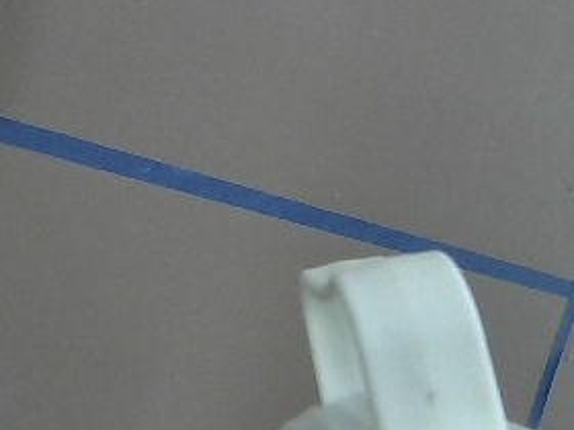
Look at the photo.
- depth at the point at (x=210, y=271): 420 mm
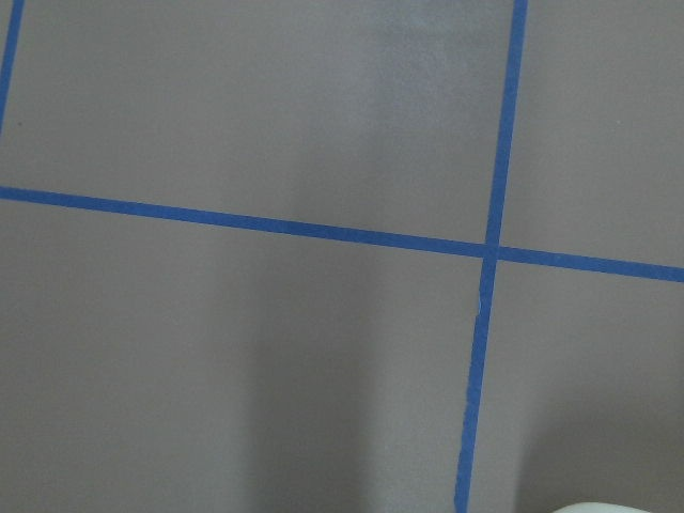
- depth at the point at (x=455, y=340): 356 mm
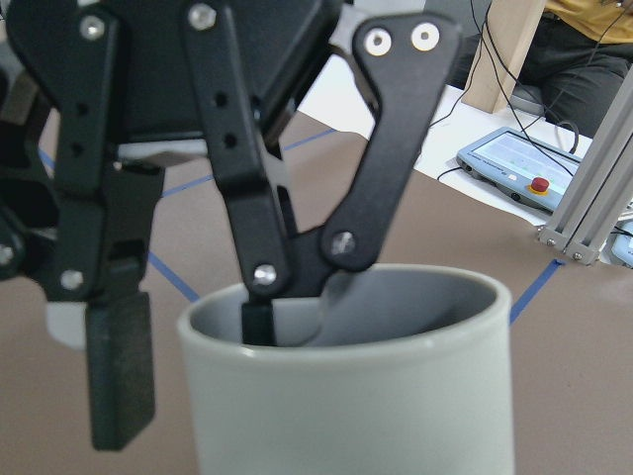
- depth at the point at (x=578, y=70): 1319 mm
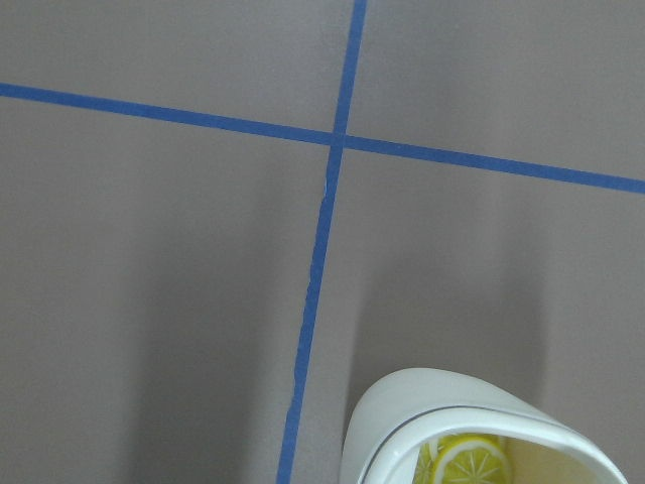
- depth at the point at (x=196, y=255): 354 mm
